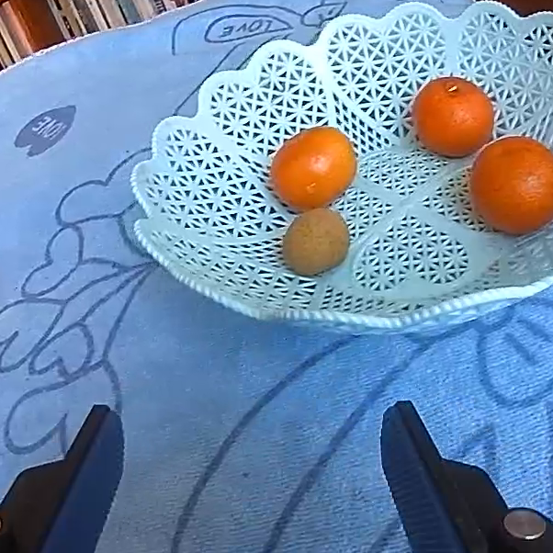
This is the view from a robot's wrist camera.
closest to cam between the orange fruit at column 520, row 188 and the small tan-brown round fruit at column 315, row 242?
The orange fruit
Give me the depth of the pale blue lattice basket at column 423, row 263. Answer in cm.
~21.6 cm
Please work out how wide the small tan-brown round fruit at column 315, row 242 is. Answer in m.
~0.028 m
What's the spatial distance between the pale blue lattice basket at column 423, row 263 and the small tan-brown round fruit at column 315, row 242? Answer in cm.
~4.4 cm
